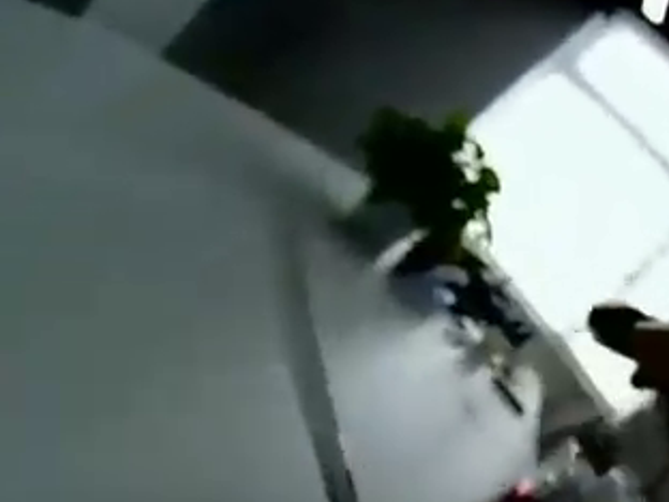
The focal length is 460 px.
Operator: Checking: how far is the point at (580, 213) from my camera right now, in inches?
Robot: about 80.7 in
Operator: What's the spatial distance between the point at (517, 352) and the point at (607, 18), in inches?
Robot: about 80.1 in
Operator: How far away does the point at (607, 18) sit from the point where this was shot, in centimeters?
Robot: about 202.8 cm
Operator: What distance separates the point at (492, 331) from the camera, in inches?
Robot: about 39.7 in
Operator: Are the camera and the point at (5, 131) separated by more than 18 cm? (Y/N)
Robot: Y
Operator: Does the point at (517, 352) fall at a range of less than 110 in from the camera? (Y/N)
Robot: Y
